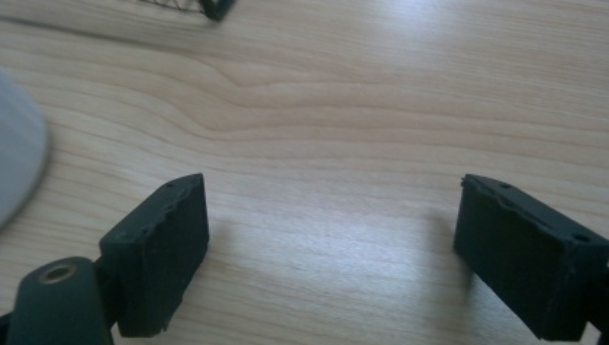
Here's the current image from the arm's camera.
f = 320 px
The photo places the spot at (x=335, y=303) at a depth of 9.6 centimeters.
From the viewpoint of this photo, the spot at (x=469, y=245) is 8.4 centimeters away.
In this image, the depth of the spot at (x=470, y=260) is roughly 9.3 centimeters.
The nearer to the camera, of the spot at (x=553, y=276) and the spot at (x=282, y=38), is the spot at (x=553, y=276).
From the viewpoint of this photo, the spot at (x=419, y=29) is 15.3 centimeters away.
The estimated depth of the spot at (x=560, y=22) from the camera is 15.4 centimeters.
A string stretched from the spot at (x=470, y=260) to the spot at (x=335, y=303) would measure 4.2 centimeters.
The Euclidean distance from the spot at (x=560, y=22) to the spot at (x=469, y=245) measures 14.2 centimeters.
